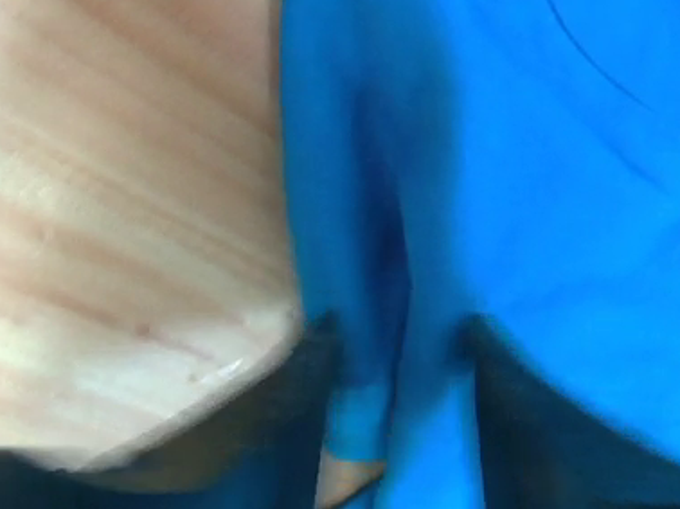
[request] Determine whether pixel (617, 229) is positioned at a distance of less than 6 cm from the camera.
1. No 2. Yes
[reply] 1
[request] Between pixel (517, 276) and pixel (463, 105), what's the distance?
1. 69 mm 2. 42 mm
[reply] 2
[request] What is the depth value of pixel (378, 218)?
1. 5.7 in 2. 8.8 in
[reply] 1
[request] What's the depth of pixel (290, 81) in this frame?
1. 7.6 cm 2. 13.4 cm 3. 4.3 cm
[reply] 2
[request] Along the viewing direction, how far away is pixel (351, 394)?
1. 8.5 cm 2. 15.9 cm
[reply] 2
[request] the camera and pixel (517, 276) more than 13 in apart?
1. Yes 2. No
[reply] 2
